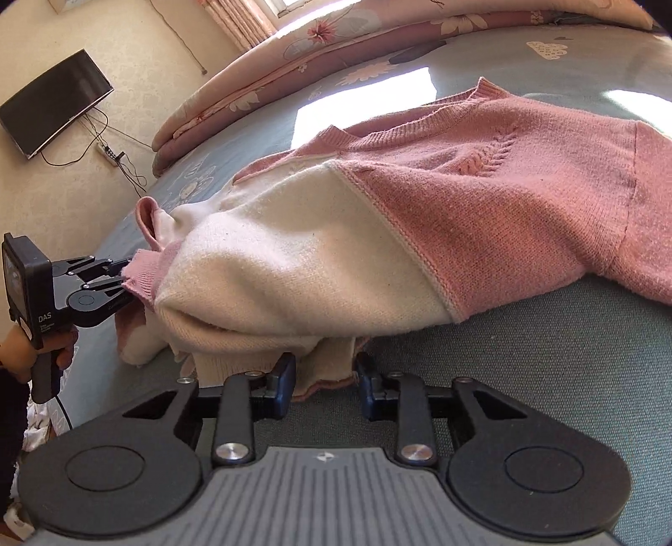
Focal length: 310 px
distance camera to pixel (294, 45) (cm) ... 68.6
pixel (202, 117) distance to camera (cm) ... 100.7
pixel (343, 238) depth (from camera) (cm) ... 11.6
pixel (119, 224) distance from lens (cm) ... 102.1
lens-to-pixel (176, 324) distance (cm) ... 12.1
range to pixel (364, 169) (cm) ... 11.2
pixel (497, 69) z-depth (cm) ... 30.3
